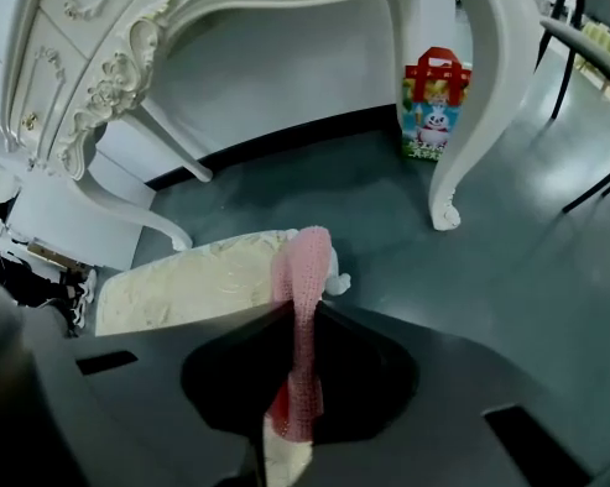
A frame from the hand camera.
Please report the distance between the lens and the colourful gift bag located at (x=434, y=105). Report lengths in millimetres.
324
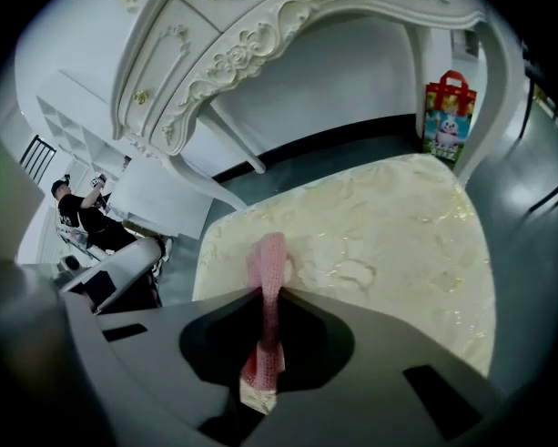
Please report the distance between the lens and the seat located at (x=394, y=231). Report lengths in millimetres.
79
